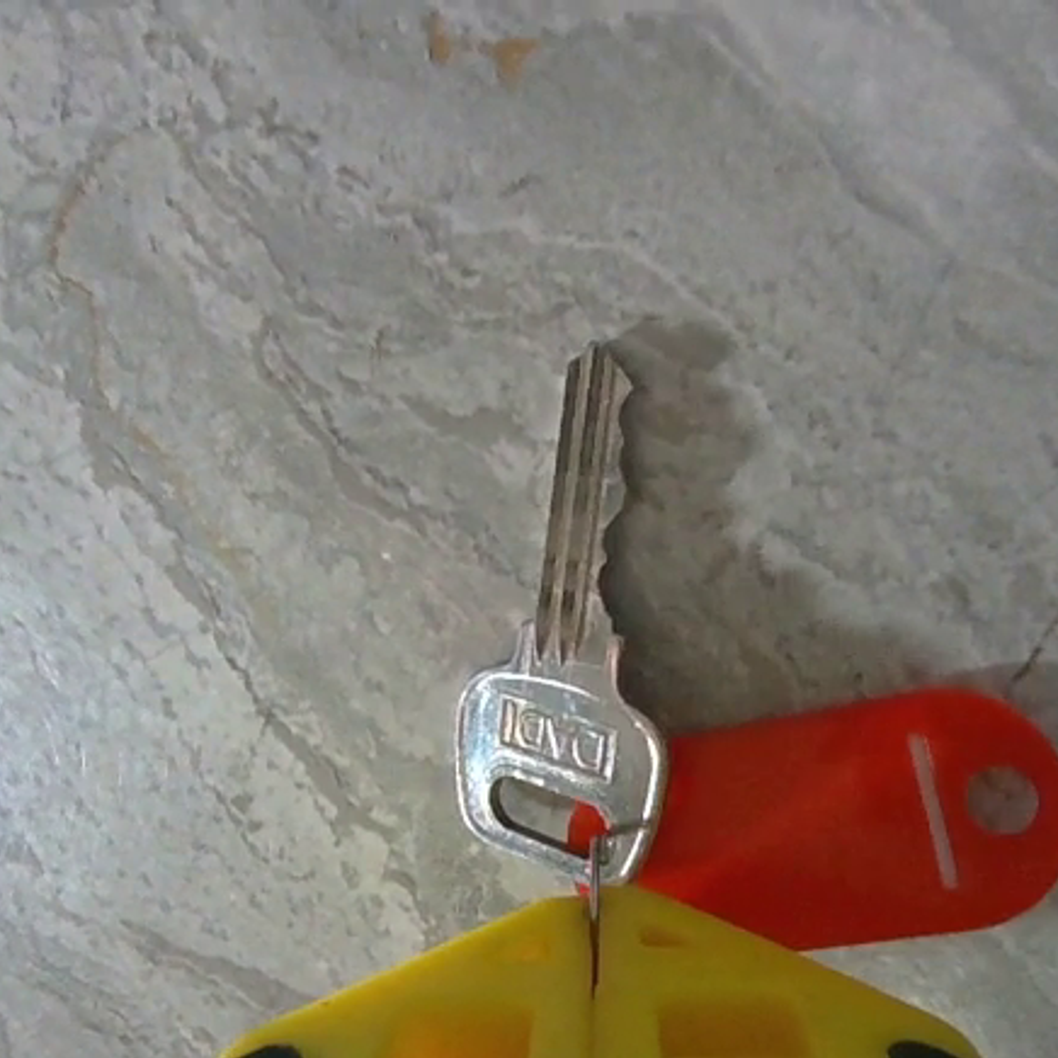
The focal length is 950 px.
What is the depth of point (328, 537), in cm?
10.5
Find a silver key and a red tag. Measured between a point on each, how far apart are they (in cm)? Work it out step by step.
Silver key: pixel (544, 721), depth ≈ 9.8 cm
Red tag: pixel (818, 831), depth ≈ 9.2 cm
Gap in the image plane ≈ 2.9 cm
Depth gap = 9.8 − 9.2 = 0.6 cm
Total distance = √(gap in the image plane² + depth gap²) = √(2.9² + 0.6²) = 3.0 cm
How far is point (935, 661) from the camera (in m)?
0.089
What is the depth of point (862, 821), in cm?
9.1
